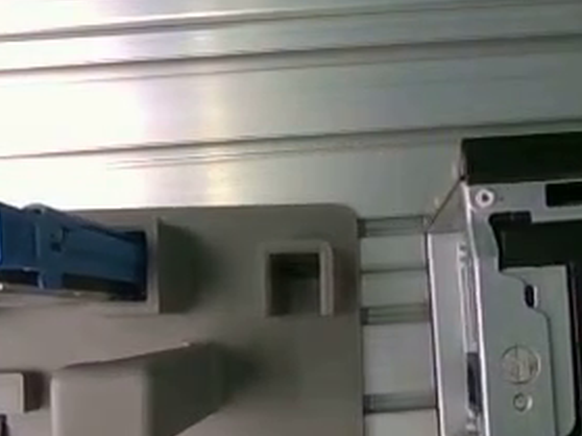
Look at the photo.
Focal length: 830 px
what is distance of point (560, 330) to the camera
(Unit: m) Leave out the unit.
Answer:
0.20
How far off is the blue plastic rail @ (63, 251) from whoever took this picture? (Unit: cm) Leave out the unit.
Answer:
26
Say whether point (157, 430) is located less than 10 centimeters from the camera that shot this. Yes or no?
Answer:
No
